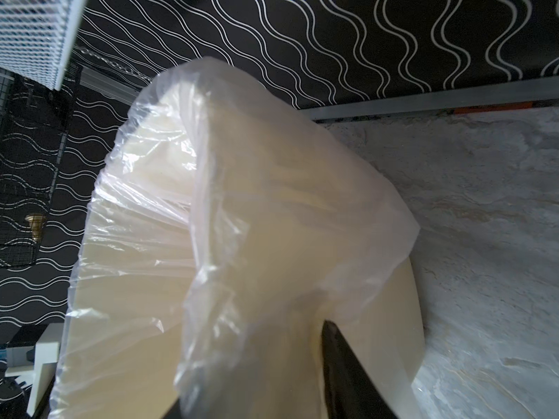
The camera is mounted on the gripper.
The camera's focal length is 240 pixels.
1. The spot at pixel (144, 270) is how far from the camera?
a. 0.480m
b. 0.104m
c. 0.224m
c
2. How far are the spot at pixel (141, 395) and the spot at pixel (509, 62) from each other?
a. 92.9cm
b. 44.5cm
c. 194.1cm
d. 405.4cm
b
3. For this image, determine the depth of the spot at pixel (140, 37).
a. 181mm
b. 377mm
b
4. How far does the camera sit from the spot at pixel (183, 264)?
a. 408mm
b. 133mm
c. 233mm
c
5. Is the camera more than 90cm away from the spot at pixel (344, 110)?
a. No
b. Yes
a
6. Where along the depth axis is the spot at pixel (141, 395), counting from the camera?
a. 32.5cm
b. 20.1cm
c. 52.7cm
b
